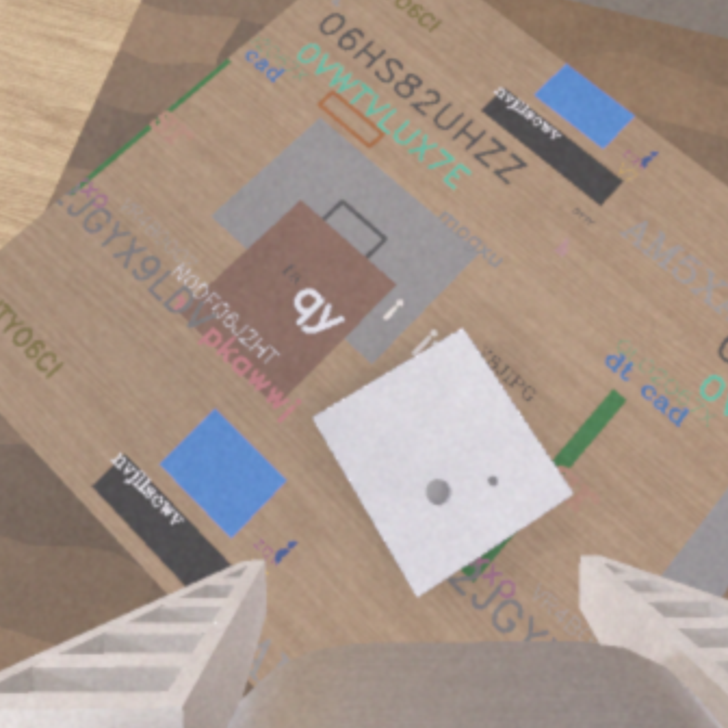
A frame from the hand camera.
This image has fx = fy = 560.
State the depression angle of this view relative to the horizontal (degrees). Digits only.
77

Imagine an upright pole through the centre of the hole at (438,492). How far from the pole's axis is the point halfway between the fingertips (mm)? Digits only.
30

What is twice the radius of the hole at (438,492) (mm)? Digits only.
12

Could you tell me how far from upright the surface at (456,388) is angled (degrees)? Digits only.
90

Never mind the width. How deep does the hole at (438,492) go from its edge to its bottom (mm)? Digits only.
8

